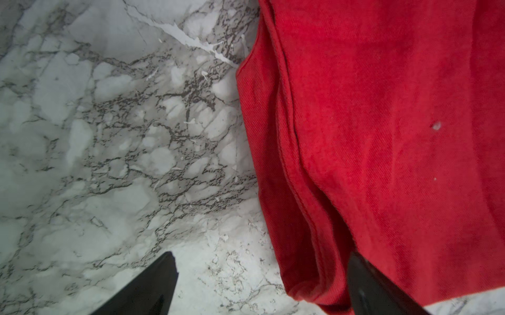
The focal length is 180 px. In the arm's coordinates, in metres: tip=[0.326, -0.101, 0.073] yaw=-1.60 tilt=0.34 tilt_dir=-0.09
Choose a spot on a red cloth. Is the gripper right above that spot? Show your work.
Red cloth: at (356, 74)
Going straight down, the gripper lands at: (256, 209)
Gap right in the picture: about 0.074 m
Gap up in the picture: about 0.104 m
Picture right, in the arm's axes = (cos(yaw), sin(yaw)) = (cos(-1.60), sin(-1.60)) = (-0.029, -1.000)
Picture up, in the arm's axes = (-sin(yaw), cos(yaw)) = (1.000, -0.029)
Move = gap right * picture right + gap up * picture up = 0.074 * (-0.029, -1.000) + 0.104 * (1.000, -0.029) = (0.102, -0.077) m
New position = tip + move = (0.326, -0.101) + (0.102, -0.077) = (0.428, -0.178) m
Length of the move = sqrt(0.102^2 + (-0.077)^2) = 0.128 m
Lined up (within 0.02 m)? 0.128 >= 0.02, so no
